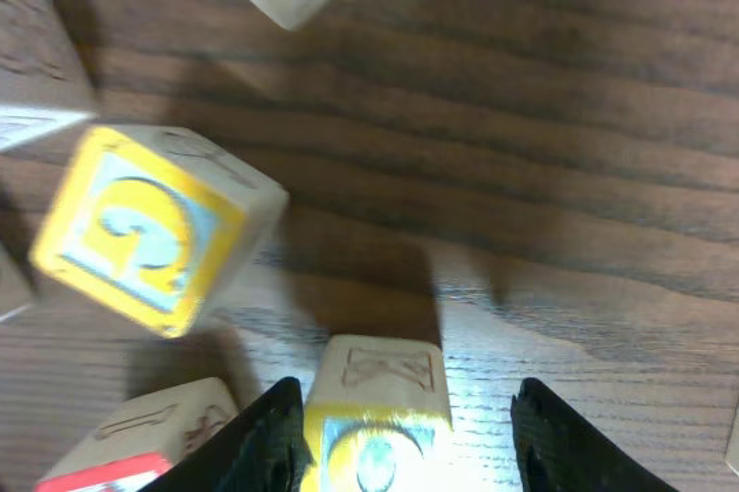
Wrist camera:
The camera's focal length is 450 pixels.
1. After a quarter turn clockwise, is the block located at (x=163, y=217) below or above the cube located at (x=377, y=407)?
Above.
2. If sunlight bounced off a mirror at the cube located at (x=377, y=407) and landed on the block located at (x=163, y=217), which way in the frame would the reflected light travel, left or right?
Left.
